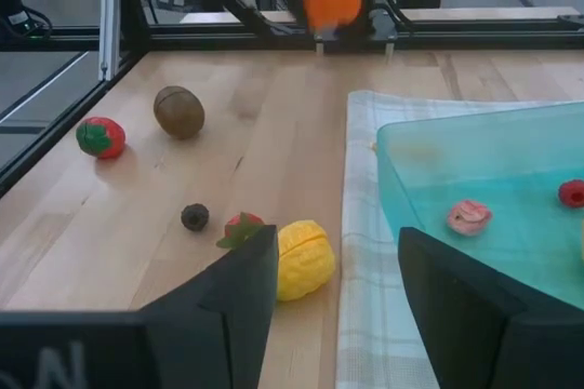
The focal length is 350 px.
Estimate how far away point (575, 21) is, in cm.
52.6
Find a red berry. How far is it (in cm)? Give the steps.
Pixel: (575, 193)
Edge pixels: (575, 179), (575, 208)
Size in pixels = 208 - 179 = 29 px
Actual size ≈ 2.3 cm
Depth = focal length × actual size / size in pixels = 350 × 2.3 / 29 = 27.8 cm
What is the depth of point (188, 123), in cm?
38.4
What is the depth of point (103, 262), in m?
0.281
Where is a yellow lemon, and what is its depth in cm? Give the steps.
Pixel: (306, 253)
Edge pixels: (306, 220), (306, 294)
Size in pixels = 294 - 220 = 74 px
Actual size ≈ 5.0 cm
Depth = focal length × actual size / size in pixels = 350 × 5.0 / 74 = 23.6 cm
